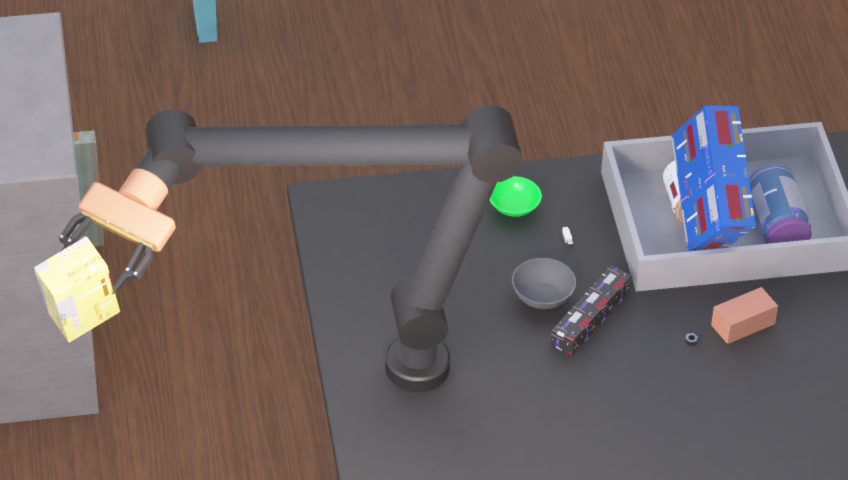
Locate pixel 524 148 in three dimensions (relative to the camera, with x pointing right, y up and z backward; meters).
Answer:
(0.230, 0.210, -6.488)

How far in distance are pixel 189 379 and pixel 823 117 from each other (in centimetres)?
165.8

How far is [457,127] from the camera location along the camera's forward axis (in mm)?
4410

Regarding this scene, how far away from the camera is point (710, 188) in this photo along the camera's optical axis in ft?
15.809

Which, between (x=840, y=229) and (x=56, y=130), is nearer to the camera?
(x=840, y=229)

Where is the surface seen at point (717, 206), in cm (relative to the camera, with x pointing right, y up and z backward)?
(49.7, 5.7, -479.2)

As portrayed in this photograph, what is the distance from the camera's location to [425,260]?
14.965ft

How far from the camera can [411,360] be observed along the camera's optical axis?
15.412ft

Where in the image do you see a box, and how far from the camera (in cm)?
(77, 289), 439.1 cm

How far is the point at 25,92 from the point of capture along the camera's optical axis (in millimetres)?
5561

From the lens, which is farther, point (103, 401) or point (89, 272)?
point (103, 401)

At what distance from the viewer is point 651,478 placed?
460.1 cm

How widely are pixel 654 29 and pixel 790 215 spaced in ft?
6.345

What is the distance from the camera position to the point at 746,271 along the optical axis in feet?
16.094

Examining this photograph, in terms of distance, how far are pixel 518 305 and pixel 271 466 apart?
1.107 m

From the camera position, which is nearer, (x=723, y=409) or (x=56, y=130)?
(x=723, y=409)

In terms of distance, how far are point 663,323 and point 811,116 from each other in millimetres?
1861

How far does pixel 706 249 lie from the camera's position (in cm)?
489.7
